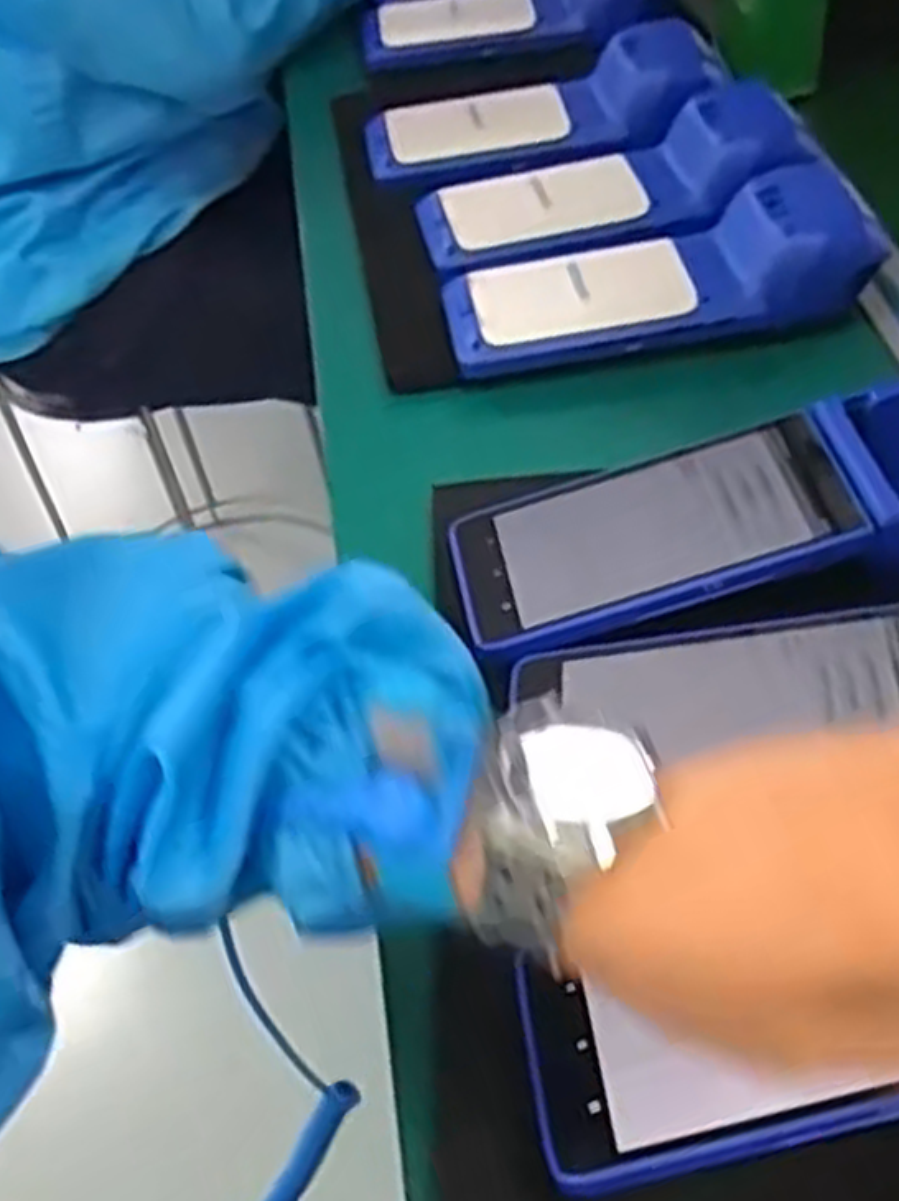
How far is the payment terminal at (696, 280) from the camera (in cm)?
62.8
